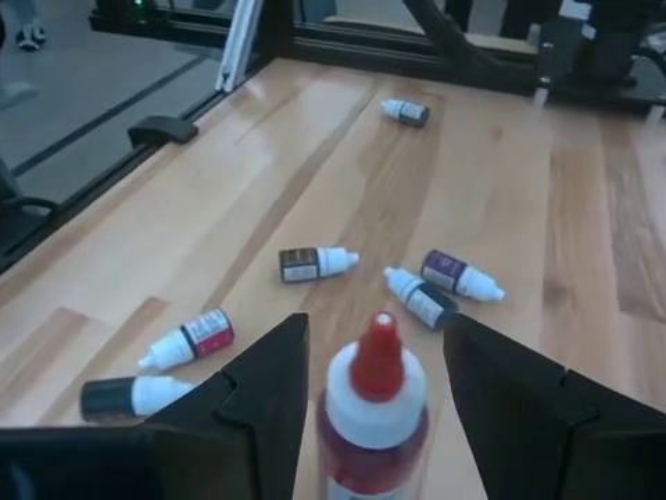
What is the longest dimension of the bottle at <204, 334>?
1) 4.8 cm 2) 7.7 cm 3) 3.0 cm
1)

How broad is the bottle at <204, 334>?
1.8 cm.

